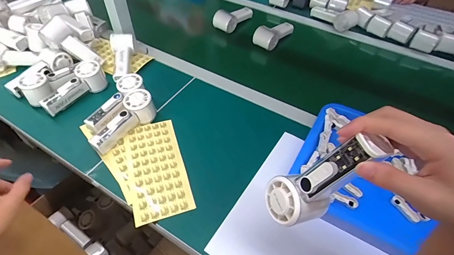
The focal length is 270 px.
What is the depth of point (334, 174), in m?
0.268
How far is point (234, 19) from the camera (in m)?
0.845
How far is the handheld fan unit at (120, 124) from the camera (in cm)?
56.2
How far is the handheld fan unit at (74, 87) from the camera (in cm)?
62.1
